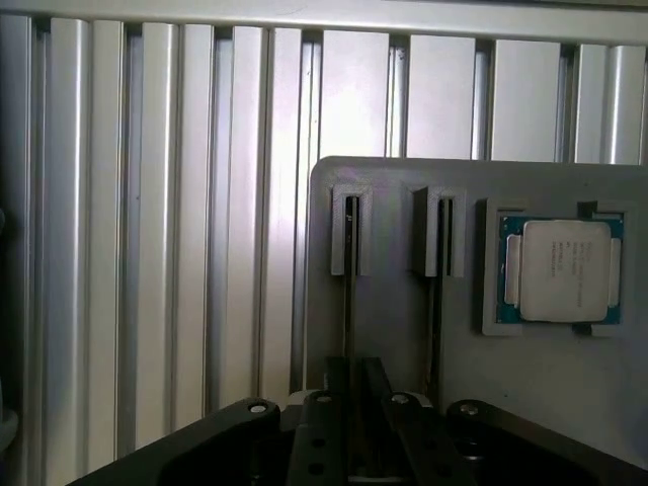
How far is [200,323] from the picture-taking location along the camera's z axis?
179 millimetres

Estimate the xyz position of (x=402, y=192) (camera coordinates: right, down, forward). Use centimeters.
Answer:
(3.5, -2.4, 17.4)

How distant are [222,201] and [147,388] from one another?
90 millimetres

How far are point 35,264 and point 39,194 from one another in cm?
3.1

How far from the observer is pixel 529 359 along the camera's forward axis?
0.178 m

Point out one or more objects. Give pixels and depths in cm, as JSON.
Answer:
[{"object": "processor chip", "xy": [561, 269], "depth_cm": 16.4}, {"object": "ram", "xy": [348, 294], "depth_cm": 16.8}, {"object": "holder", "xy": [395, 334], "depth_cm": 17.5}]

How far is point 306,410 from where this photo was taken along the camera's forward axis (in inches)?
4.03

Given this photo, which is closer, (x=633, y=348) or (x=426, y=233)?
(x=426, y=233)

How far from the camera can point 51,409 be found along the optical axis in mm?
176

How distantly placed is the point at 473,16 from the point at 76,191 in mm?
195

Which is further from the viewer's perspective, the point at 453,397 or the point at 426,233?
the point at 453,397

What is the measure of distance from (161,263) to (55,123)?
77 mm

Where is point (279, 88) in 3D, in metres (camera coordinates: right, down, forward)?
(-0.019, -0.071, 0.178)

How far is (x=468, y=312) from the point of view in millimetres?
176

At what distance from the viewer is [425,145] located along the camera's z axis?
17.9cm

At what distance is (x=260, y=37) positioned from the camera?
0.580ft

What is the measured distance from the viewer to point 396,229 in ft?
0.572
